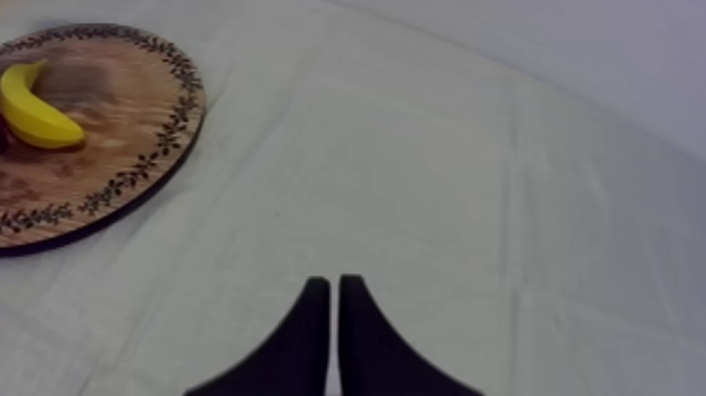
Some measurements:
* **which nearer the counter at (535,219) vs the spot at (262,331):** The spot at (262,331).
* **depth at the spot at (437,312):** 31.8 centimetres.
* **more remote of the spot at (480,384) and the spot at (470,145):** The spot at (470,145).
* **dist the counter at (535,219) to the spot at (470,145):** 10.3 centimetres.
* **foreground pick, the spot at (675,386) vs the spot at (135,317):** The spot at (135,317).
